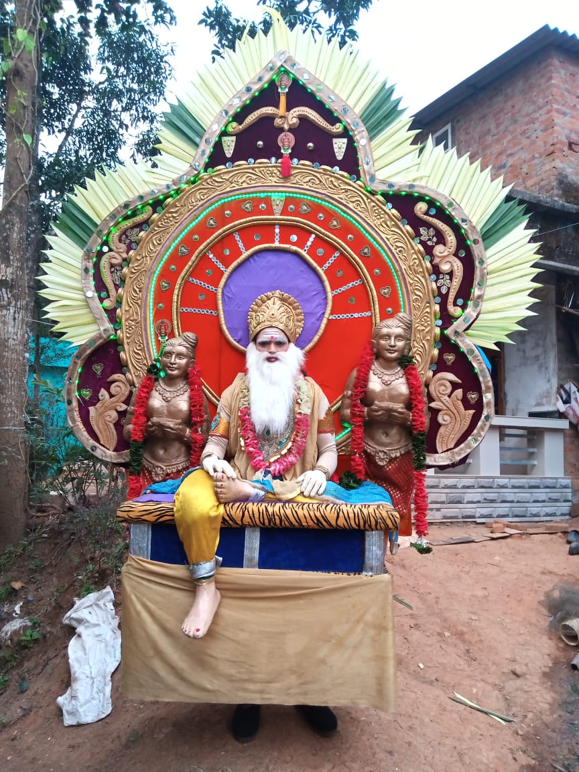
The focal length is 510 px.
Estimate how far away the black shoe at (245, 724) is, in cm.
266.4
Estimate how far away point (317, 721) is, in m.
2.707
